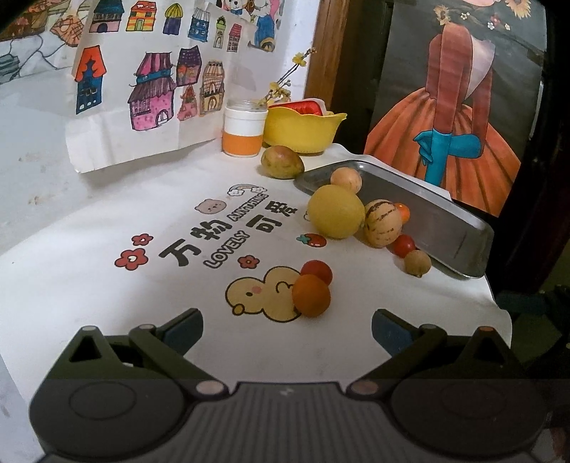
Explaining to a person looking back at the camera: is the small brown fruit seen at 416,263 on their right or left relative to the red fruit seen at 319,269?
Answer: left
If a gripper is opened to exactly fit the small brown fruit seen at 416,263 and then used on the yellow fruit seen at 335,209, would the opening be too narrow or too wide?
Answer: too narrow
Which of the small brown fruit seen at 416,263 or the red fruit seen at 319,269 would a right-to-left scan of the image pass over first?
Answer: the small brown fruit
